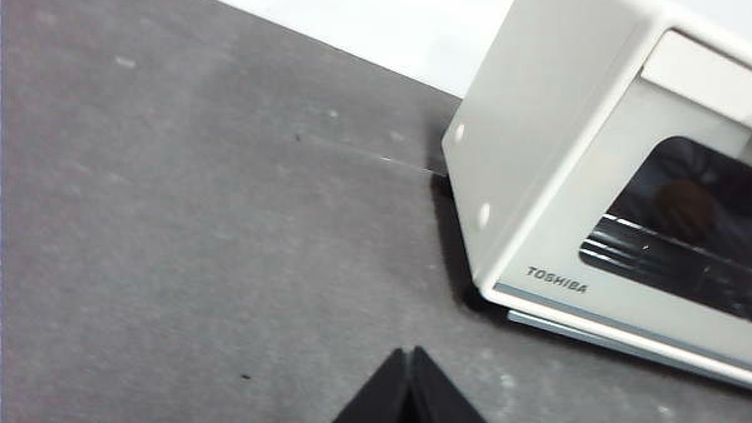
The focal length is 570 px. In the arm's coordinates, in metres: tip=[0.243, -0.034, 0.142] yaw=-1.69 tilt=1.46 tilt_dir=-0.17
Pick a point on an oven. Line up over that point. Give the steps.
Oven: pixel (599, 177)
Spot straight below the gripper: below the picture
Gap right in the picture ≈ 0.104 m
Gap up in the picture ≈ 0.181 m
Picture right, in the arm's axes = (cos(yaw), sin(yaw)) = (cos(-1.69), sin(-1.69)) = (-0.119, -0.993)
Picture up, in the arm's axes = (-sin(yaw), cos(yaw)) = (0.993, -0.119)
Move = gap right × picture right + gap up × picture up = 0.104 × (-0.119, -0.993) + 0.181 × (0.993, -0.119) = (0.167, -0.125) m
New position = tip + move = (0.243, -0.034) + (0.167, -0.125) = (0.410, -0.159) m
Length of the move = √(0.167² + (-0.125)²) = 0.209 m
Already lined up (within 0.02 m)? 0.209 ≥ 0.02, so no
